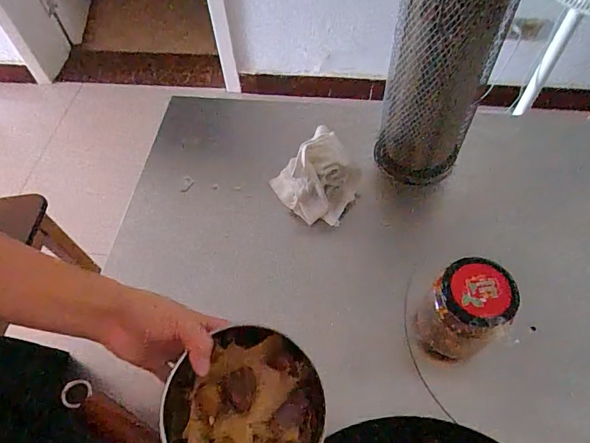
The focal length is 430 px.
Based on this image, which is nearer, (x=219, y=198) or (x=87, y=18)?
(x=219, y=198)

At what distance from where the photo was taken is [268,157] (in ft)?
2.265

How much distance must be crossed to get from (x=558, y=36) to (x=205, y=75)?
4.012ft

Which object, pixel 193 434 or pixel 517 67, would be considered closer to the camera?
pixel 193 434

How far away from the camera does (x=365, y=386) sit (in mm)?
552

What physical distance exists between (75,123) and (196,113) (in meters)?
1.250

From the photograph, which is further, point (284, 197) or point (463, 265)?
point (284, 197)

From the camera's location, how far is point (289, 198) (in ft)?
2.067

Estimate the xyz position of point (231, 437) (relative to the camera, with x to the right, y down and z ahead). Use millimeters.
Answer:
(-54, 182, 363)

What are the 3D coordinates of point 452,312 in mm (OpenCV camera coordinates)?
(153, 89, 420)

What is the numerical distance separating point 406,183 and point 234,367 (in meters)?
0.392

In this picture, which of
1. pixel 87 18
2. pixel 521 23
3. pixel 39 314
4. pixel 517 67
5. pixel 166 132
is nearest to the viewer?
pixel 39 314

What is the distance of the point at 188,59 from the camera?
1685mm

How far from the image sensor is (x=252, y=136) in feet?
2.346

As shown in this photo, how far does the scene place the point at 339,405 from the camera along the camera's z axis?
0.551 m

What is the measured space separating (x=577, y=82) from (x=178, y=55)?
1397 mm

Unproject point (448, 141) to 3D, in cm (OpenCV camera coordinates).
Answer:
(21.2, -11.1, 59.5)

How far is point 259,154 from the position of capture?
2.288 feet

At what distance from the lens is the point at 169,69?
1.713 m

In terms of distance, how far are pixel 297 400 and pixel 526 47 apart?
1.464 metres

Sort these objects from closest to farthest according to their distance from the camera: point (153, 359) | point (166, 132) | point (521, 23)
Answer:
point (153, 359) → point (166, 132) → point (521, 23)

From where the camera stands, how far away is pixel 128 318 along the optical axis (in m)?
0.353

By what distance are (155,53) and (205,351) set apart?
1593mm
